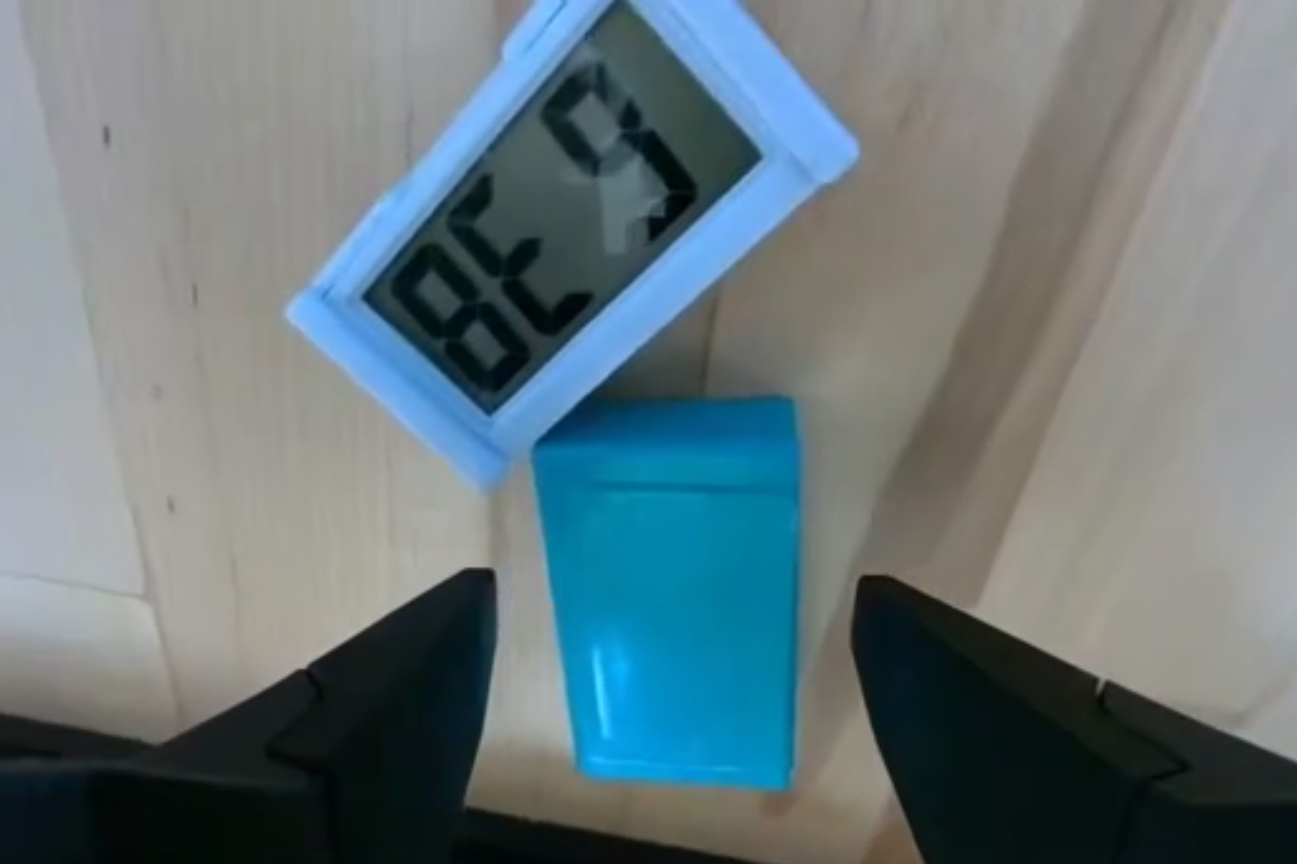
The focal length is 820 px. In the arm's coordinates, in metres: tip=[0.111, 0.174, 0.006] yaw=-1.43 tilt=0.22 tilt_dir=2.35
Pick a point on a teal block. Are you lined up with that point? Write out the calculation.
Teal block: at (680, 589)
Spot straight below the gripper: (671, 607)
Gap right in the picture ≈ 0.001 m
Gap up in the picture ≈ 0.005 m
Picture right, in the arm's axes = (cos(yaw), sin(yaw)) = (cos(-1.43), sin(-1.43)) = (0.140, -0.990)
Picture up, in the arm's axes = (-sin(yaw), cos(yaw)) = (0.990, 0.140)
Move = gap right · picture right + gap up · picture up = 0.001 · (0.140, -0.990) + 0.005 · (0.990, 0.140) = (0.005, 0.000) m
Target = tip + move = (0.111, 0.174) + (0.005, 0.000) = (0.116, 0.174) m
Distance to move = √(0.005² + 0.000²) = 0.005 m
Lined up (within 0.02 m)? 0.005 < 0.02, so yes
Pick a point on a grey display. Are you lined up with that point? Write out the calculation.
Grey display: at (568, 221)
Spot straight below the gripper: (671, 607)
Gap right in the picture ≈ -0.013 m
Gap up in the picture ≈ 0.049 m
Picture right, in the arm's axes = (cos(yaw), sin(yaw)) = (cos(-1.43), sin(-1.43)) = (0.140, -0.990)
Picture up, in the arm's axes = (-sin(yaw), cos(yaw)) = (0.990, 0.140)
Move = gap right · picture right + gap up · picture up = -0.013 · (0.140, -0.990) + 0.049 · (0.990, 0.140) = (0.047, 0.020) m
Target = tip + move = (0.111, 0.174) + (0.047, 0.020) = (0.158, 0.194) m
Distance to move = √(0.047² + 0.020²) = 0.051 m
Lined up (within 0.02 m)? 0.051 ≥ 0.02, so no
